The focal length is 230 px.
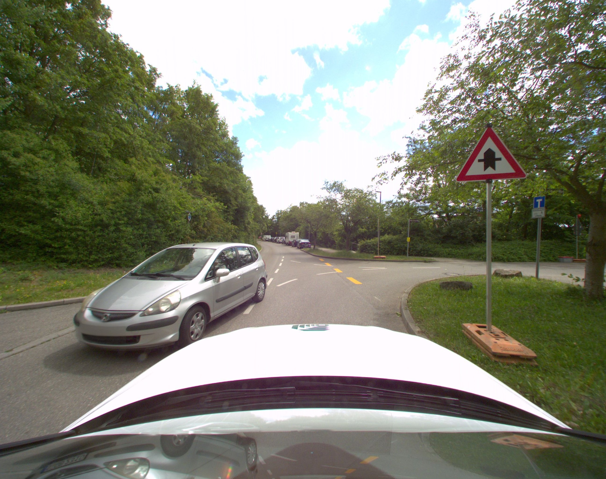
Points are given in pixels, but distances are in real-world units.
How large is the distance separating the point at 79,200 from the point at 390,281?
36.1 ft

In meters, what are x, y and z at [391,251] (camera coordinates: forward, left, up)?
(20.29, -7.51, -1.16)

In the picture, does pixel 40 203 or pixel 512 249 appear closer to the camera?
pixel 40 203

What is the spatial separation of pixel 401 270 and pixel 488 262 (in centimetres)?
746

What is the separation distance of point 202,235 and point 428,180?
39.4 ft

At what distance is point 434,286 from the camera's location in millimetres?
6517

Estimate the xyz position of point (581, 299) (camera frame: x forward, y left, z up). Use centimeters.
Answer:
(480, -580, -128)

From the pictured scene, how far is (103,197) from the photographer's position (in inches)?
304

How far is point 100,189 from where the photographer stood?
8.00 metres

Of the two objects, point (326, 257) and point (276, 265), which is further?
point (326, 257)

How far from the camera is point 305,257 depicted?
63.5ft

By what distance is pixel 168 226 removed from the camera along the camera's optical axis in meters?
10.1

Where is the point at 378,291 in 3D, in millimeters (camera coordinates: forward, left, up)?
(6760, -2139, -1555)

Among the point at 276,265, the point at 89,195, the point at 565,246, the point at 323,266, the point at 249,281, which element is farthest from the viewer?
the point at 565,246

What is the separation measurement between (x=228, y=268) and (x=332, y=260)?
13.2 meters

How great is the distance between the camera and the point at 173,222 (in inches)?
421

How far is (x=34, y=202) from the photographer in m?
6.53

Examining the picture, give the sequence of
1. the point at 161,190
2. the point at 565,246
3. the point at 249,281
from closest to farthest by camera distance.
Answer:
the point at 249,281
the point at 161,190
the point at 565,246

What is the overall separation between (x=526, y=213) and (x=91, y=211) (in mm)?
27894

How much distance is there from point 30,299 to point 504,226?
1011 inches

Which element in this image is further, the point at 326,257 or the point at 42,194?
the point at 326,257

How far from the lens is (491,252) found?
15.4 meters

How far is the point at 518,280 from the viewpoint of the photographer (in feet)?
24.9
